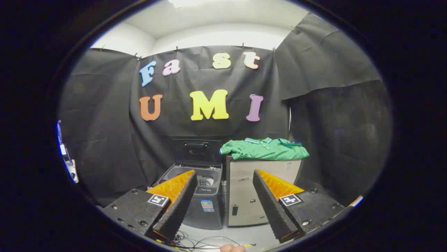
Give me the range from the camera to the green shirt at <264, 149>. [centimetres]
~49.9 cm

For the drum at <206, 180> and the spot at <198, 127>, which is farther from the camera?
the spot at <198, 127>

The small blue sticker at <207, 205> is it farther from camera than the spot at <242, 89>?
no

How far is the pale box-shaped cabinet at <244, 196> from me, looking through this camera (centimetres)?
~46.1 cm

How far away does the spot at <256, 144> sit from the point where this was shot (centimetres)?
~58.3 cm

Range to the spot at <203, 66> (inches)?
~39.7 in

